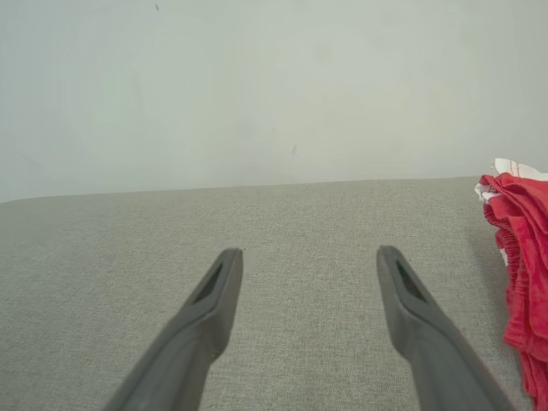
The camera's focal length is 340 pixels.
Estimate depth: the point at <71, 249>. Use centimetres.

39.8 cm, roughly.

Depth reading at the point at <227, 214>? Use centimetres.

Estimated at 41.7 cm.

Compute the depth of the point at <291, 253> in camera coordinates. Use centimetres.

About 31.4 cm from the camera.

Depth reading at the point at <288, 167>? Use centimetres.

Looks like 66.1 cm.

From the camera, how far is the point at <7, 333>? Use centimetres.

Approximately 29.3 cm.

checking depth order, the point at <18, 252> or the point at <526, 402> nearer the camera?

Looks like the point at <526, 402>.

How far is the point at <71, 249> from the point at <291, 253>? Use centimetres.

Looks like 25.4 cm.

